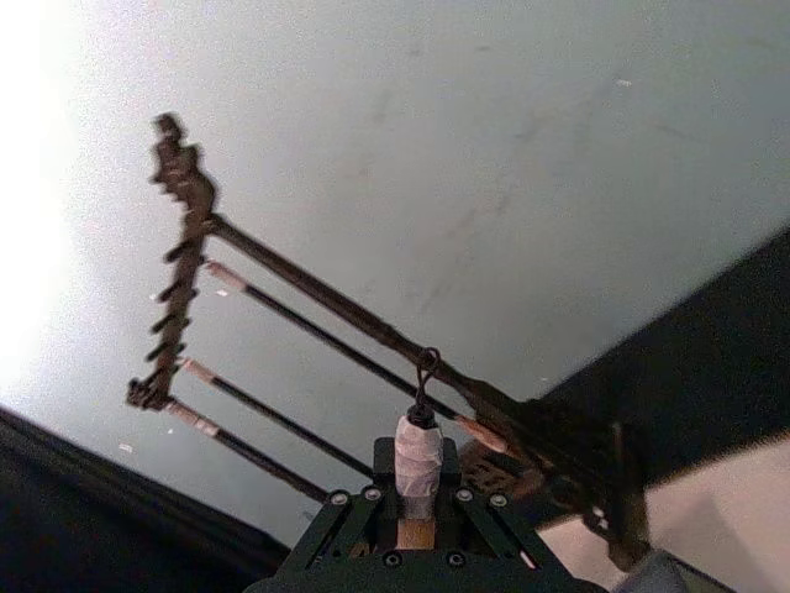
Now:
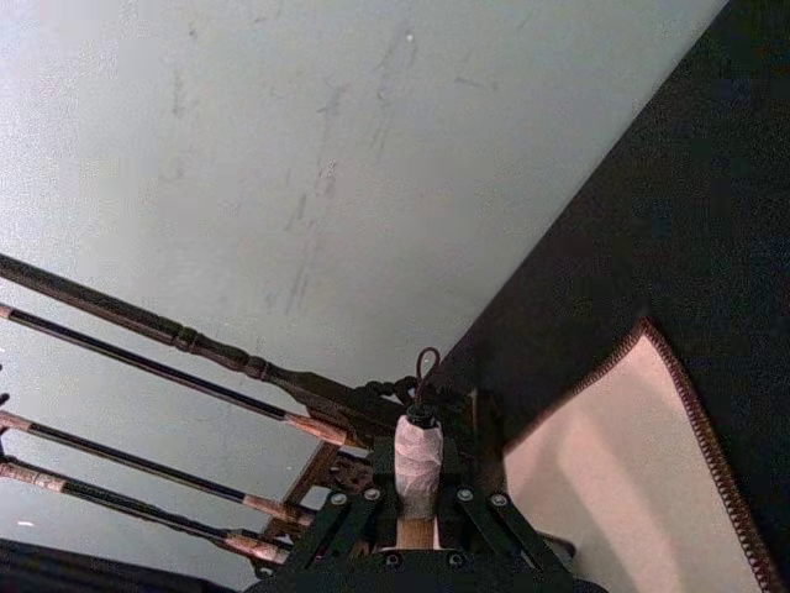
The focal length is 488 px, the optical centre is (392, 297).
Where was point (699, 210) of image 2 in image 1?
out of view
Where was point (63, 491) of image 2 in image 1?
[216, 436]
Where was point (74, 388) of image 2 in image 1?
[206, 343]
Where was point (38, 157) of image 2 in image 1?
[241, 141]
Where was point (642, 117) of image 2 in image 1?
out of view
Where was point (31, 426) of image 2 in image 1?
[214, 379]
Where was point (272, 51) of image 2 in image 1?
[485, 77]
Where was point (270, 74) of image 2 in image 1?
[477, 98]
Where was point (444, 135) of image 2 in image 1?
[630, 175]
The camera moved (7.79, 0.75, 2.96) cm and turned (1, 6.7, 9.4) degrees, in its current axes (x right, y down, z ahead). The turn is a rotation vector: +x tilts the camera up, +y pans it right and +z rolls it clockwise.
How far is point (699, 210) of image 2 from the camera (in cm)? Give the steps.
Match in image 1: out of view, so can't triangulate
Depth ≈ 22.6 cm
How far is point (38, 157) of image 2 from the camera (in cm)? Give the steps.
Match in image 1: (241, 141)
Lens distortion: small
With the camera's turn undone = (241, 141) rotated by (-1, -6.7, -9.4) degrees = (153, 176)
Disparity in x = 153 − 38 = 115 px
Pixels from centre = 153 − 392 = -239 px
Depth = (focal length × move right − pixels from centre × move ahead) ÷ disparity = (488 × 7.79 − (-239) × 2.96) ÷ 115 = (3801.52 − (-707.44)) ÷ 115 = 4508.96 ÷ 115 = 39.2 cm
